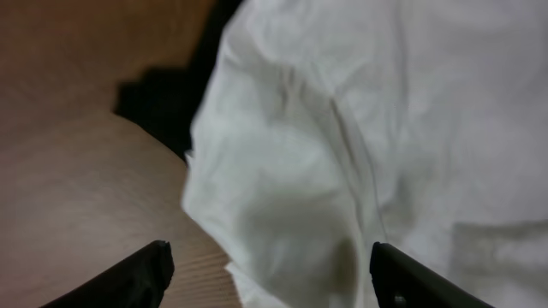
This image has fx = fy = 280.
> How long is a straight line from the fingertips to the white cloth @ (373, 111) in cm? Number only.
10.7
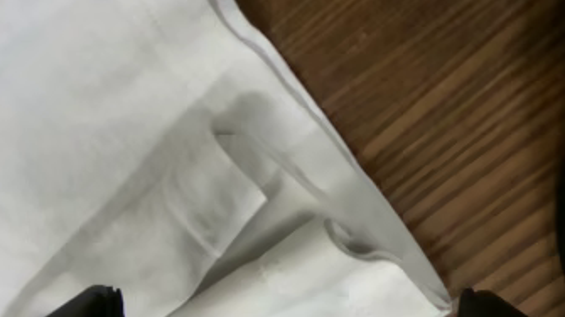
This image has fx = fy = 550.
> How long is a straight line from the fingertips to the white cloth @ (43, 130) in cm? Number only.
13.3
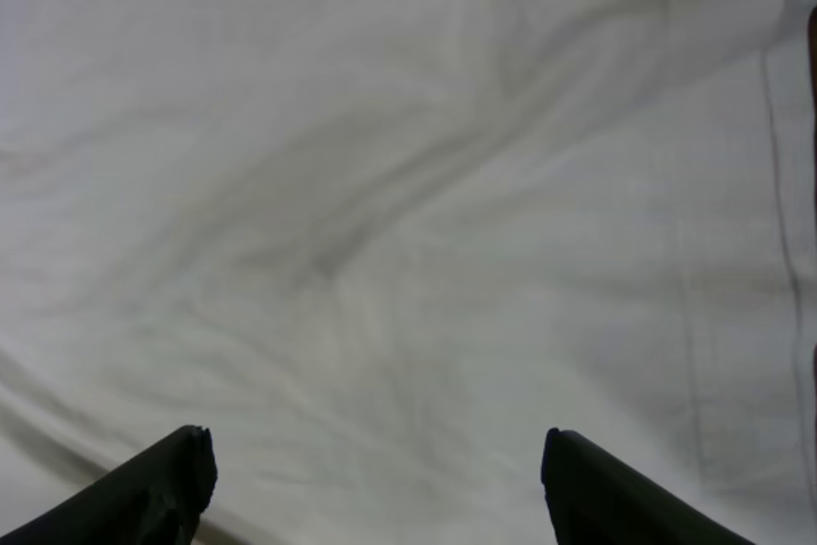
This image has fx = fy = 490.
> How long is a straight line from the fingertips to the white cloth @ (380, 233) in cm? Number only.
9.8
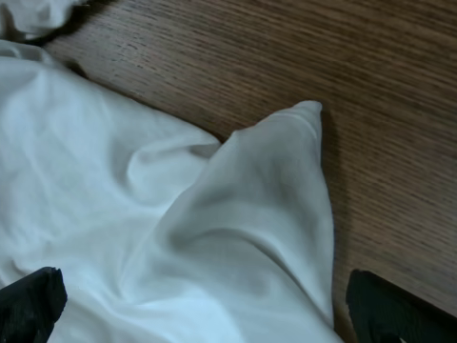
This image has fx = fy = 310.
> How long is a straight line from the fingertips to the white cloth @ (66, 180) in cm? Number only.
11.2
